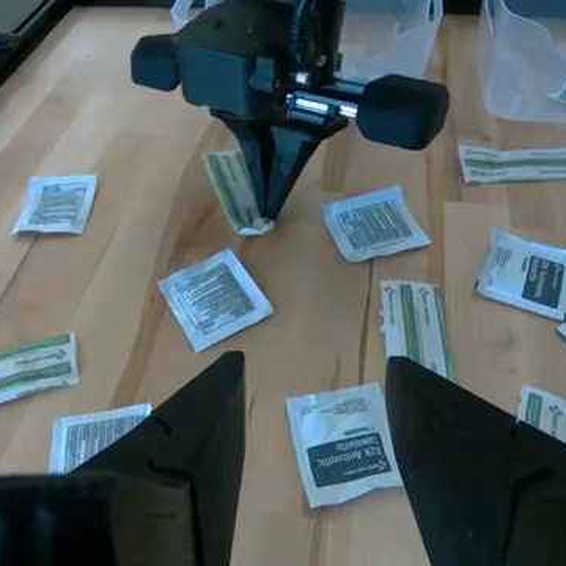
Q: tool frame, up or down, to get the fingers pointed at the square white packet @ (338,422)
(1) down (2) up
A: 1
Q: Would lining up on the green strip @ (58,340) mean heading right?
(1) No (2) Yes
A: 1
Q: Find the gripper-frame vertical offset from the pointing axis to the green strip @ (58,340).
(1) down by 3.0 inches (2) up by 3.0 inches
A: 1
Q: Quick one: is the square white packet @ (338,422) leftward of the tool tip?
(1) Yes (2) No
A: 2
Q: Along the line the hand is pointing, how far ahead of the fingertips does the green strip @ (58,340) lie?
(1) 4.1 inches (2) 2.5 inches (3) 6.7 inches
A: 3
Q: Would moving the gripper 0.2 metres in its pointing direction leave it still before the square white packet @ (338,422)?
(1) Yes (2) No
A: 2
